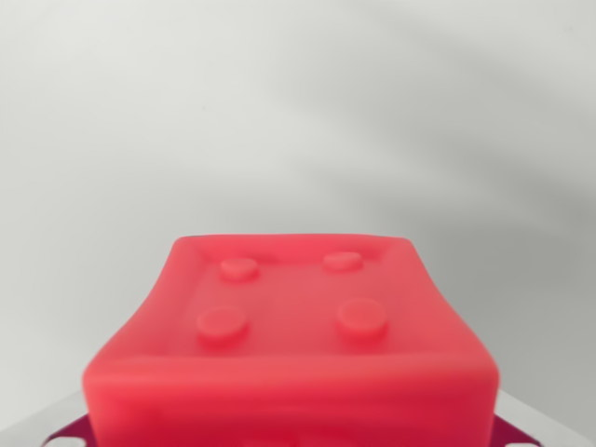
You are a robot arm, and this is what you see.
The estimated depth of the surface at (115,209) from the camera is 237 mm.
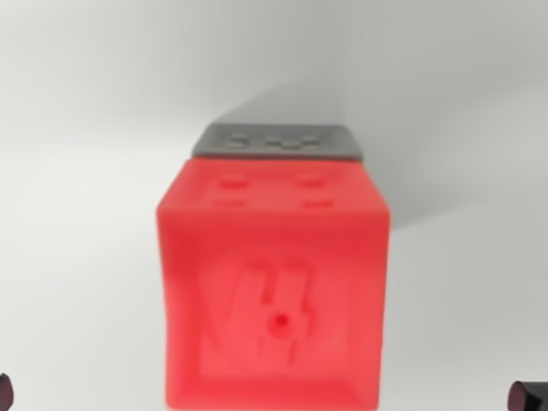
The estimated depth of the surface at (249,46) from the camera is 235 mm.
